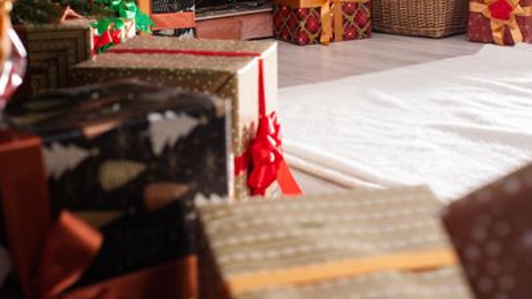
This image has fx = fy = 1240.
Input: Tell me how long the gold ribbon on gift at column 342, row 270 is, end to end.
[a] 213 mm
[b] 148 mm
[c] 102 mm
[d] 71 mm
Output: a
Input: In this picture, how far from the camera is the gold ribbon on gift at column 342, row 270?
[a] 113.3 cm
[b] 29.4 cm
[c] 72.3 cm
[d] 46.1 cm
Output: a
